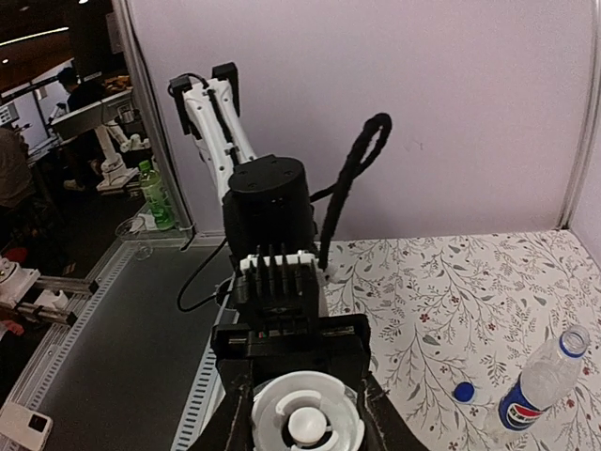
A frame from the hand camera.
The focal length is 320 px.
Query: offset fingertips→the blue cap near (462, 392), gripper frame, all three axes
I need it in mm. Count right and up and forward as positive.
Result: [+238, -305, +183]
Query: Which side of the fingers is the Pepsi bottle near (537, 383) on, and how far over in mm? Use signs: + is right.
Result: +236
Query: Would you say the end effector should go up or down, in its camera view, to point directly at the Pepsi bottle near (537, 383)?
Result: down
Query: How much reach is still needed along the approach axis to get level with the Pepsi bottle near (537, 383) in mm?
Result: 80
